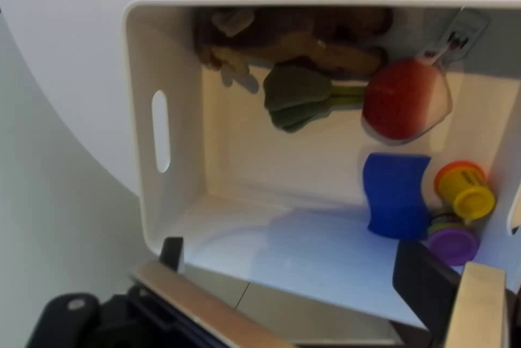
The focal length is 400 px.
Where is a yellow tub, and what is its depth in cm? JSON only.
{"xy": [466, 189], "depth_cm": 42.0}
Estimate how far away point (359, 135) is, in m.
0.486
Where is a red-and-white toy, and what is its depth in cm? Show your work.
Location: (400, 100)
Edge pixels: (415, 56), (452, 106)
Apparent size = sqrt((452 - 415)**2 + (106 - 56)**2) = 62 px
Actual size ~ 6.2 cm
Distance from the camera = focal length * actual size / apparent size = 400 * 6.2 / 62 = 40.0 cm
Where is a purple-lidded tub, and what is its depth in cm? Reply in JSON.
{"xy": [453, 245], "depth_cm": 45.9}
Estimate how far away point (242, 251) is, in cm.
50.8
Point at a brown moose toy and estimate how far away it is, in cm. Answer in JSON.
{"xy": [294, 41], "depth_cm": 38.9}
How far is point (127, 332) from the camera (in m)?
0.108
